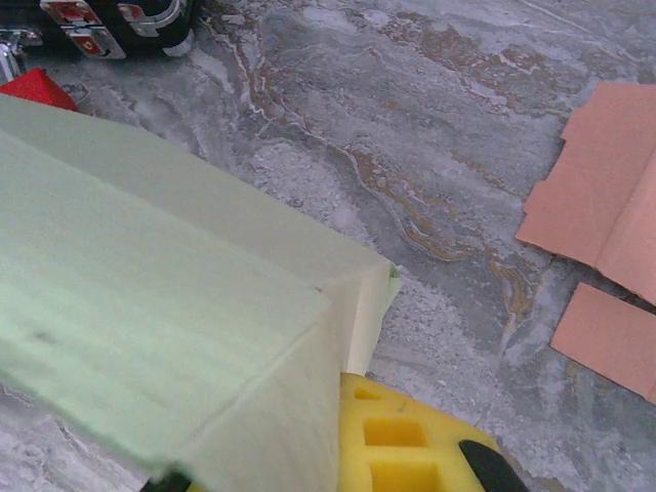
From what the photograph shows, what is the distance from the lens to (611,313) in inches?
7.25

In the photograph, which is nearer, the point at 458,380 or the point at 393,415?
the point at 393,415

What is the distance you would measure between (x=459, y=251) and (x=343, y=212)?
0.063m

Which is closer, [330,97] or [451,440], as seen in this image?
[451,440]

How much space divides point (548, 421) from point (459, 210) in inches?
4.20

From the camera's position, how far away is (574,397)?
179 mm

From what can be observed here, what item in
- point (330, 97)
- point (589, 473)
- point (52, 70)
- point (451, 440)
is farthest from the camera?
point (52, 70)

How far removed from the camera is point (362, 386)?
0.085 metres

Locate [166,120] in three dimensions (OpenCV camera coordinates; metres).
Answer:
(-0.099, -0.077, 0.243)

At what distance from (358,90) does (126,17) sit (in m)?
0.134

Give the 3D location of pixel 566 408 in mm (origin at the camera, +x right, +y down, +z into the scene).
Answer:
(107, 73, 178)

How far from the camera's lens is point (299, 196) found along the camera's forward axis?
22.0 cm

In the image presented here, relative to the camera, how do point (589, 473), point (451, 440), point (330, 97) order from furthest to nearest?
point (330, 97) > point (589, 473) > point (451, 440)

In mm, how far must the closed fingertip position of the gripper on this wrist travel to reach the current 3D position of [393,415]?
25

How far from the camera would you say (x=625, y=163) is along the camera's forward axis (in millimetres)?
188

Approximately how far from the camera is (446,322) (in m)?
0.194

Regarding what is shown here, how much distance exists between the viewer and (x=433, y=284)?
0.655 feet

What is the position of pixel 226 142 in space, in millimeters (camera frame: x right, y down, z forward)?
(-61, -61, 234)

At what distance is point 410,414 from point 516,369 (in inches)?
5.38

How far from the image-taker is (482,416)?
0.180 m

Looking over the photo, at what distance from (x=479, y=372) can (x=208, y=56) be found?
0.795 feet

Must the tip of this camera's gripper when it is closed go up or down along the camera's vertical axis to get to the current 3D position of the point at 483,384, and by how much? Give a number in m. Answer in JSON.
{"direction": "down", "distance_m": 0.029}

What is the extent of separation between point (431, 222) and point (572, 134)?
0.087 m

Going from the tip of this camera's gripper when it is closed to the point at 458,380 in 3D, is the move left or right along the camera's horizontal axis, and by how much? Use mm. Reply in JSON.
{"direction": "right", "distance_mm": 59}

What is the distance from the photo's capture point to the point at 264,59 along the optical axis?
24.9 centimetres

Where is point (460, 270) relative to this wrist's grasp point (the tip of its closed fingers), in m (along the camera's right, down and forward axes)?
(0.065, -0.024, 0.107)

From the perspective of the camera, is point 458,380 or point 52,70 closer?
point 458,380
